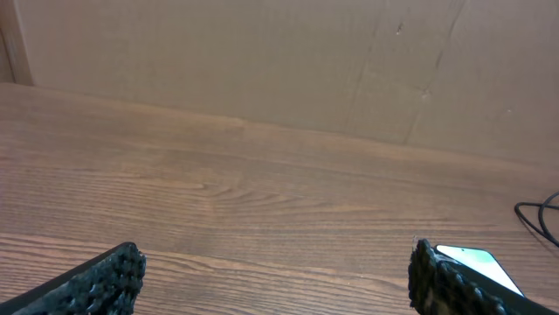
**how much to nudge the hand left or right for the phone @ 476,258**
24 cm to the right

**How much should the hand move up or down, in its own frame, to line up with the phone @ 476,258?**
19 cm down

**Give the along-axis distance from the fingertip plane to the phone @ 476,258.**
Roughly 19 cm

